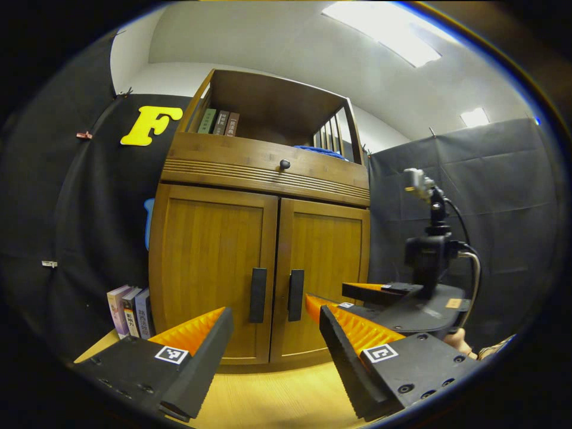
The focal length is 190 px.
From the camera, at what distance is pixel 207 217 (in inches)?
15.59

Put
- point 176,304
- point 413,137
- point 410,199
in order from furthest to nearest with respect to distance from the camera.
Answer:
point 413,137, point 410,199, point 176,304

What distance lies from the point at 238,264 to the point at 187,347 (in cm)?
34.2

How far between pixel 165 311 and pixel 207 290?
12.7cm

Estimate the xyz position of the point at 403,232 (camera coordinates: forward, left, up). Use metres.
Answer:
(1.100, -0.785, -0.133)

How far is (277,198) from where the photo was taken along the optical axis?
465mm

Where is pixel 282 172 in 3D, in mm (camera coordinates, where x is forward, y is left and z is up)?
(472, 9, 121)

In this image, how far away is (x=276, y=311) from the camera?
416 mm

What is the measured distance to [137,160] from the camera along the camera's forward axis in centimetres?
67.7

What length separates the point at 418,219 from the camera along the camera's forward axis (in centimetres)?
101.0

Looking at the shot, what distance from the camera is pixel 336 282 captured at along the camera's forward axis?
487 mm

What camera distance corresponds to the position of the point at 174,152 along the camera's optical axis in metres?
0.386

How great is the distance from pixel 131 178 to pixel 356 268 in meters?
1.005

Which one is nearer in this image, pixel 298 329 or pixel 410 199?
pixel 298 329

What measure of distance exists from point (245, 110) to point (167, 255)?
2.673 feet

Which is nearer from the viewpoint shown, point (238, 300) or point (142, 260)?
point (238, 300)

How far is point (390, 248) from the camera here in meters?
1.156

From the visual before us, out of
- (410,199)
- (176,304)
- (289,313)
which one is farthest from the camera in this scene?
(410,199)

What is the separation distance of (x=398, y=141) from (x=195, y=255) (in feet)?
8.440

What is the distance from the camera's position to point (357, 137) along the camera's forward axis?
2.046ft

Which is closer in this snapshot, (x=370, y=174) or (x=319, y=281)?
(x=319, y=281)

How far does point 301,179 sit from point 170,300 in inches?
18.35

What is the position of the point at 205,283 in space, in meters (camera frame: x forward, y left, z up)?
(0.373, 0.177, -0.175)
